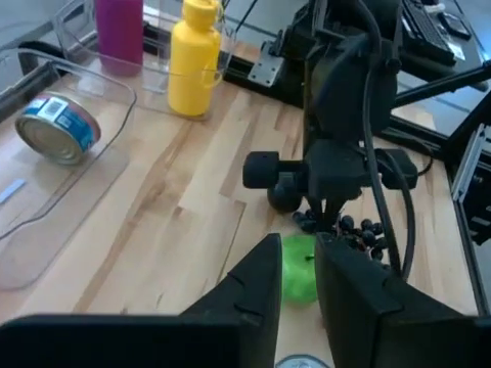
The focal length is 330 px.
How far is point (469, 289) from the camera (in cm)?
49.0
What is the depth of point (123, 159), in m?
0.47
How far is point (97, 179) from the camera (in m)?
0.44
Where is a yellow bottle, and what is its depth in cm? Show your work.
Pixel: (195, 35)
Endpoints: (170, 56), (217, 59)
Size in pixels = sqrt((217 - 170)**2 + (59 - 56)**2) = 47 px
Real size ~ 7.1 cm
Distance = focal length * real size / size in pixels = 330 * 7.1 / 47 = 49.9 cm
